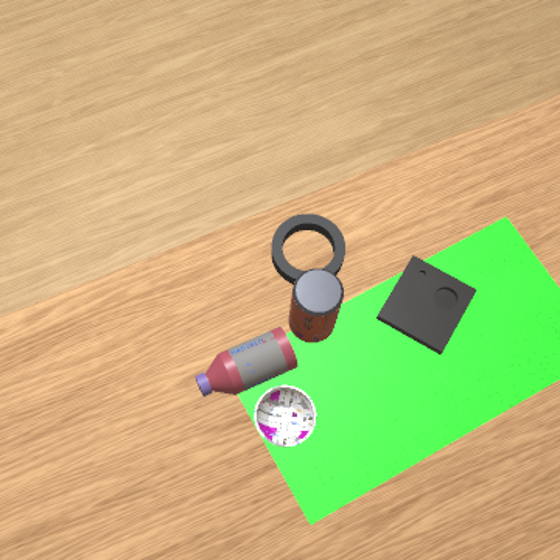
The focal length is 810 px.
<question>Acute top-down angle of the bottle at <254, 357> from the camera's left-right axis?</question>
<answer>25 deg.</answer>
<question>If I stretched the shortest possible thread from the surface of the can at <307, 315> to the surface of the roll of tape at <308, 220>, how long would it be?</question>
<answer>0.7 inches.</answer>
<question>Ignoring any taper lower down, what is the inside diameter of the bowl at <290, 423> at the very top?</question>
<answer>3.0 inches.</answer>
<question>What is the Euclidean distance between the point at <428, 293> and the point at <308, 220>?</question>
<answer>7.9 inches.</answer>
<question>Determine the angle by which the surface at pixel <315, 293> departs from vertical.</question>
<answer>90 deg.</answer>
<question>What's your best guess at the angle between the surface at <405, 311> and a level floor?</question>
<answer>0 deg.</answer>
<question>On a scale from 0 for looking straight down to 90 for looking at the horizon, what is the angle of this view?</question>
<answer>22 deg.</answer>
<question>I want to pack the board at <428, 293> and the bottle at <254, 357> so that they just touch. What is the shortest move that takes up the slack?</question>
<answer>5.4 inches.</answer>
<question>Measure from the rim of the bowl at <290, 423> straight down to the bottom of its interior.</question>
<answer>1.2 inches.</answer>
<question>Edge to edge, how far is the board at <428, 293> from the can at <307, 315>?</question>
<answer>2.3 inches.</answer>
